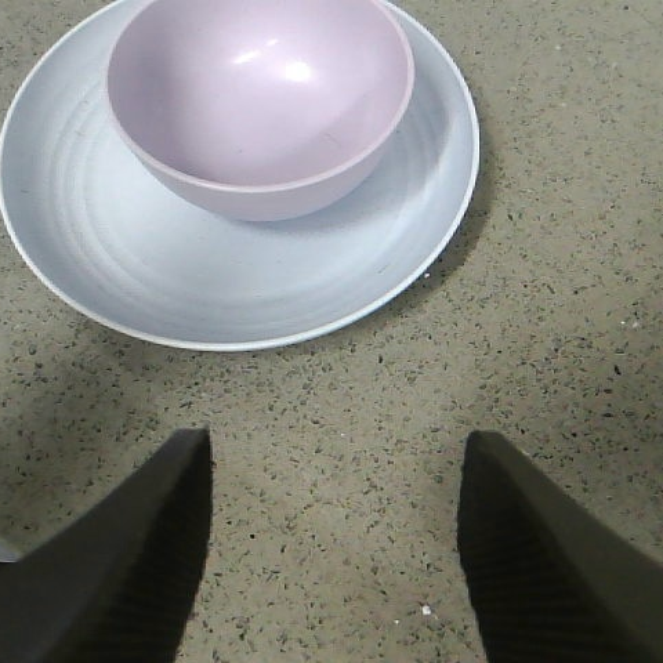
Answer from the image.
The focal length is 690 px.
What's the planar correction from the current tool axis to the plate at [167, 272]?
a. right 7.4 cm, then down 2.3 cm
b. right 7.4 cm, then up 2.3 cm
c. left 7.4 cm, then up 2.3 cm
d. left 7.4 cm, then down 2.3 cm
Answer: d
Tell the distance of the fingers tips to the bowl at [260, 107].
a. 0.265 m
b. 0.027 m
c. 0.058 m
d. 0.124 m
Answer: a
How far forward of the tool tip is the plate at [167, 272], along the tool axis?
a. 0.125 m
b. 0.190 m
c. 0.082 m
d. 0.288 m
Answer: b
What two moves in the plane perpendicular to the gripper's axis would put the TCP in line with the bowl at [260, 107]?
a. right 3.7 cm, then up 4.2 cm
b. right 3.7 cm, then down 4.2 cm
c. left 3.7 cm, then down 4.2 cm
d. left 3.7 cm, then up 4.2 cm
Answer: d
